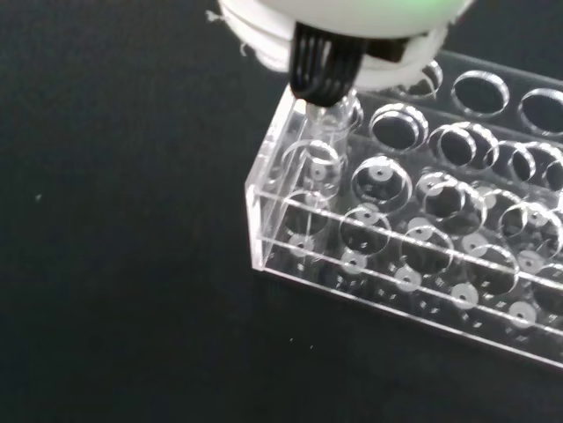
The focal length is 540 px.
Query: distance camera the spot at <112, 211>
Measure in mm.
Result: It's 246mm away.
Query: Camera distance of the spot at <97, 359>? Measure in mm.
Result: Looks like 215mm.
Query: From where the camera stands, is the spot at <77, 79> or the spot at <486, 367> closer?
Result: The spot at <486, 367> is nearer.
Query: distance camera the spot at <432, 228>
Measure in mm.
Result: It's about 243mm away.
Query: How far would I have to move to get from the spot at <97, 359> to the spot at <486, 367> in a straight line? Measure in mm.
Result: It's about 156mm.
